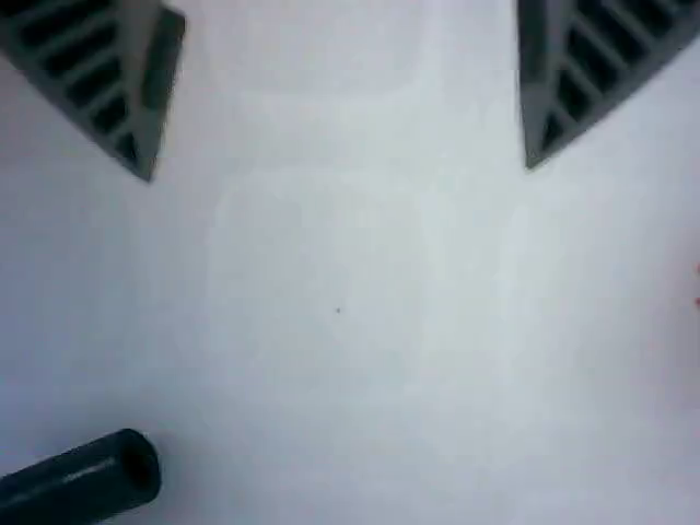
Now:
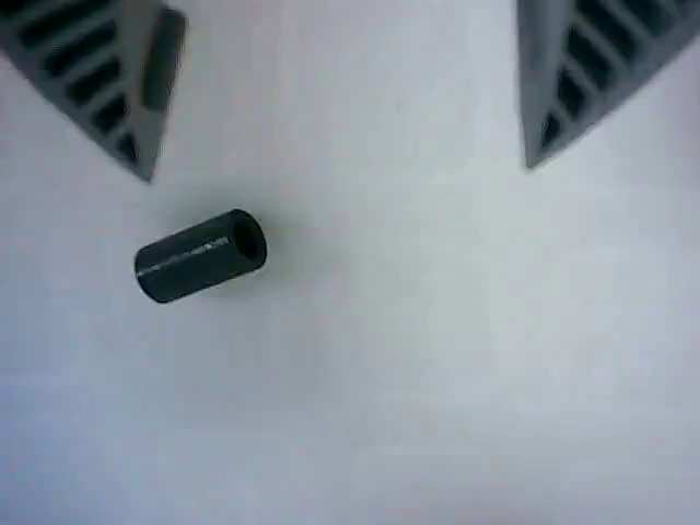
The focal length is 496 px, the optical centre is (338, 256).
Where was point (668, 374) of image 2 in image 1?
out of view
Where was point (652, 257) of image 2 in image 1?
out of view
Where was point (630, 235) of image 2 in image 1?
out of view
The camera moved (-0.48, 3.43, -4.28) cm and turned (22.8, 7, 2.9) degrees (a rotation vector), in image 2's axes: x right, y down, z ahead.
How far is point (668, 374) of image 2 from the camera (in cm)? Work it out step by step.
Match in image 1: out of view, so can't triangulate
Depth ≈ 30.0 cm
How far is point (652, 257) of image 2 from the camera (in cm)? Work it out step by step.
Match in image 1: out of view, so can't triangulate
Depth ≈ 30.4 cm
